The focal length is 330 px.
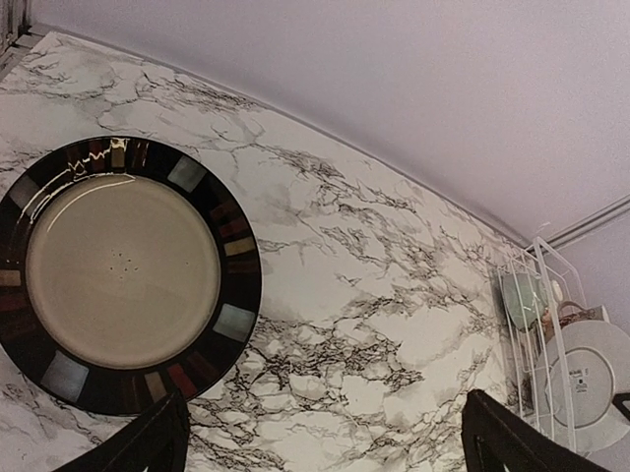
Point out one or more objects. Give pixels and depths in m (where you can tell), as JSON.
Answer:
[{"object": "white plate underside", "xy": [591, 370], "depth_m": 0.357}, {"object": "table", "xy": [325, 285], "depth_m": 0.342}, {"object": "rack", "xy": [531, 335]}]

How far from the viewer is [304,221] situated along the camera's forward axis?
0.363 m

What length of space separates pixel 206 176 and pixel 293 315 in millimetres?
151

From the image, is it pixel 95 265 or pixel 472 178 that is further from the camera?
pixel 472 178

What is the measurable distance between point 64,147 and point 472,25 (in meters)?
0.449

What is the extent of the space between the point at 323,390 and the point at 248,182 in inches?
8.75

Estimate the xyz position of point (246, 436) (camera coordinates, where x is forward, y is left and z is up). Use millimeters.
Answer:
(232, 60, -155)

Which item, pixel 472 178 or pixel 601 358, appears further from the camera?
pixel 472 178

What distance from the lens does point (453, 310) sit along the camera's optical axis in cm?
45.9

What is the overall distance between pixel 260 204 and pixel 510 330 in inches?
18.73

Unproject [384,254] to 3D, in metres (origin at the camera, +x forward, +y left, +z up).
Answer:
(0.418, -0.080, -0.015)

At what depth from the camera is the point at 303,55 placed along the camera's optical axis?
14.49 inches

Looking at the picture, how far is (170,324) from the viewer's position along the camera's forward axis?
22.8 cm

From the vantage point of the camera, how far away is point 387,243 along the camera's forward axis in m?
0.431

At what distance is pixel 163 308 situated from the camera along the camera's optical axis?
23.0 cm

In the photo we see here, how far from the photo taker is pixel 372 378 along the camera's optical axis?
0.326m

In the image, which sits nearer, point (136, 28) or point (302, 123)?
point (136, 28)

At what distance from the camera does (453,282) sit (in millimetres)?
488
